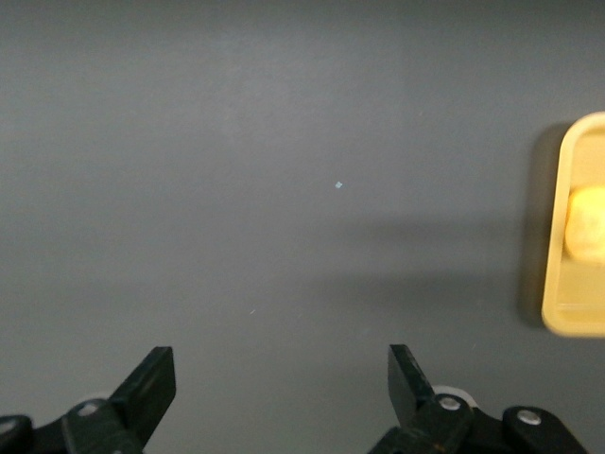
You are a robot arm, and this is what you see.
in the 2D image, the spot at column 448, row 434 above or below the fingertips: below
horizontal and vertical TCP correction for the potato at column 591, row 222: 32.4 centimeters to the right, 5.1 centimeters up
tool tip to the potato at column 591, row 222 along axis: 24.1 centimeters
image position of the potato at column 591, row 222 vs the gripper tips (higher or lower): higher
